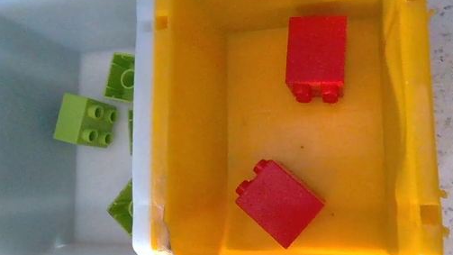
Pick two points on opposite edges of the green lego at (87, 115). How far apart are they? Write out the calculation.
Actual size ~ 3.1 cm
Edge pixels: (81, 144), (92, 99)
Apparent size = sqrt((92 - 81)**2 + (144 - 99)**2) = 46 px
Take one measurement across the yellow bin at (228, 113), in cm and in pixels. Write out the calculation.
Actual size ~ 12.0 cm
Edge pixels: (153, 135), (433, 117)
Apparent size = sqrt((433 - 153)**2 + (135 - 117)**2) = 281 px
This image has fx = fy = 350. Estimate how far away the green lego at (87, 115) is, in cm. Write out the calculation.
Distance from the camera = focal length * actual size / apparent size = 350 * 3.1 / 46 = 23.6 cm
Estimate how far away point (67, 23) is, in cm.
21.9
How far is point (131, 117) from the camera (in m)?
0.226
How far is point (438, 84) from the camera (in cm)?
20.8
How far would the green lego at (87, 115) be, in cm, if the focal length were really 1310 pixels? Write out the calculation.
Distance from the camera = focal length * actual size / apparent size = 1310 * 3.1 / 46 = 88.3 cm
